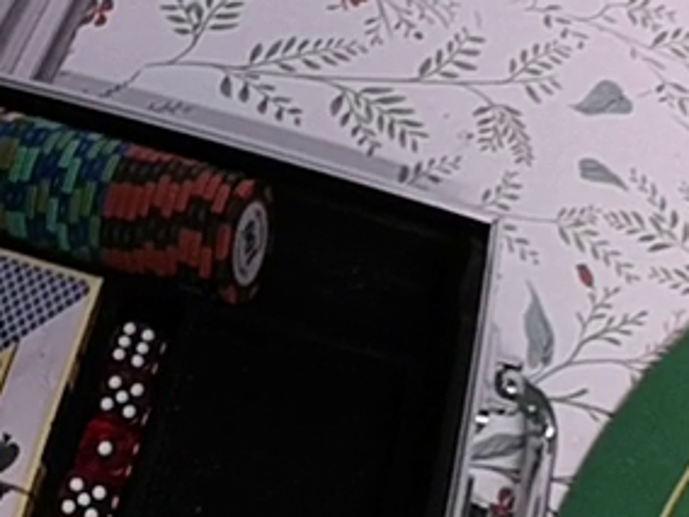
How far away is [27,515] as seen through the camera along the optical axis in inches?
8.27

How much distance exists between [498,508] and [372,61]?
178 mm

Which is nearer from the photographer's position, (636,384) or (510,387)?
(510,387)

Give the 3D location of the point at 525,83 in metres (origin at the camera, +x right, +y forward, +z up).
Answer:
(0.076, 0.339, 0.074)

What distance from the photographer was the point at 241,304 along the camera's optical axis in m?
0.257

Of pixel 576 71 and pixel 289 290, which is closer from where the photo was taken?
pixel 289 290

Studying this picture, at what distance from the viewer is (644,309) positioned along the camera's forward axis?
306mm

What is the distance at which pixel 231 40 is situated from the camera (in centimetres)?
31.7

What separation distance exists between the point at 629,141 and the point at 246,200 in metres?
0.182

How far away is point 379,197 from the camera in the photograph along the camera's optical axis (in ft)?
0.874

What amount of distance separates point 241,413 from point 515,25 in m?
0.212

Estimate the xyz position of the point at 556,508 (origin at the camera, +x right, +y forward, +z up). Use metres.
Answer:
(0.073, 0.266, -0.084)

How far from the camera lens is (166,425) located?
0.785 feet

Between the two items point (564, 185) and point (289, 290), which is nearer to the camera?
point (289, 290)

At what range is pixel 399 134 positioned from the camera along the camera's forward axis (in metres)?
0.315

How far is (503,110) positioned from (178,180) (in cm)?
15.1

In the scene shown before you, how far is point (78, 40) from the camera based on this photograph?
303 mm

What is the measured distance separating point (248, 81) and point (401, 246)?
95 millimetres

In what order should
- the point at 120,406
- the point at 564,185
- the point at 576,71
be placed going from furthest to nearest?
the point at 576,71
the point at 564,185
the point at 120,406

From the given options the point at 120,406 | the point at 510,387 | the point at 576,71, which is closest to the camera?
the point at 120,406

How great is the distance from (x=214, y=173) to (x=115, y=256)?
0.038 metres

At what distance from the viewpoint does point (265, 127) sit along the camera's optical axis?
0.303 metres

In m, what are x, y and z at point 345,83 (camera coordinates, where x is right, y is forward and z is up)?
(0.001, 0.319, 0.068)
